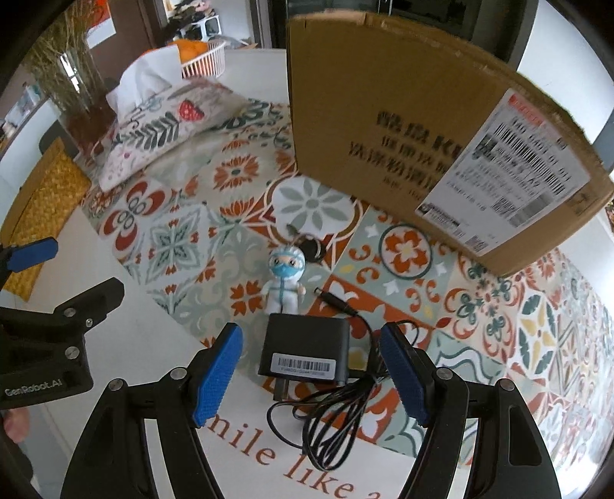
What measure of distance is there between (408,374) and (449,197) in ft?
0.424

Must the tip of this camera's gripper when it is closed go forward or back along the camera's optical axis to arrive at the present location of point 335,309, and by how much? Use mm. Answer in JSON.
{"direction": "forward", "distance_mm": 44}

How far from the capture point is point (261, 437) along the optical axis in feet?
0.444

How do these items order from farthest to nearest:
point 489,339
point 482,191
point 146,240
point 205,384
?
point 146,240, point 489,339, point 482,191, point 205,384

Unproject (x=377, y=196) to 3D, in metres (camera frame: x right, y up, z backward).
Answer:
(0.057, 0.057, -0.190)

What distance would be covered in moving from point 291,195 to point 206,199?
0.285 ft

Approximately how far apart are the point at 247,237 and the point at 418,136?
0.154m

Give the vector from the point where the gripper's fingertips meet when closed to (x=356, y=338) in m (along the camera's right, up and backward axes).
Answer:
(0.033, -0.018, -0.035)

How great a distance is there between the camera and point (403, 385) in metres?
0.079

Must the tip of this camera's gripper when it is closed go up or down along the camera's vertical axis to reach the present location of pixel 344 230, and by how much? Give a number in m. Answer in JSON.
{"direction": "up", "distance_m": 0.065}

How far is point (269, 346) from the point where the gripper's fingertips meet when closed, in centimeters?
3.0

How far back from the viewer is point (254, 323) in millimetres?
170

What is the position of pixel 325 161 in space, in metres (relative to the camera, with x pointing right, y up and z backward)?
(0.013, 0.087, -0.187)

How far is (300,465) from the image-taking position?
0.414ft

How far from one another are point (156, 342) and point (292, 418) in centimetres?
12.7

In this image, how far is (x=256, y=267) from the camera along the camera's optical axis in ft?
0.614

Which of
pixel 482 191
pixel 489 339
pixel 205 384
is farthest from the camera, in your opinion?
pixel 489 339

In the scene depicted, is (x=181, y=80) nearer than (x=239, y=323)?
No

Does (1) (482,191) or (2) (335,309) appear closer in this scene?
(1) (482,191)

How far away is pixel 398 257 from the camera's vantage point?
0.619ft

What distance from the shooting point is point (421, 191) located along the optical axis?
0.513 ft

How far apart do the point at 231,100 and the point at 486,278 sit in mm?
361

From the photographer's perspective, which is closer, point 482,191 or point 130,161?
point 482,191

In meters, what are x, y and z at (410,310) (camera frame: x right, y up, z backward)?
(0.078, -0.036, -0.171)

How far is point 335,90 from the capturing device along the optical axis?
0.121 m

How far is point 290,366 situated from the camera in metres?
0.129

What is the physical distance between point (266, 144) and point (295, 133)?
8.7 cm
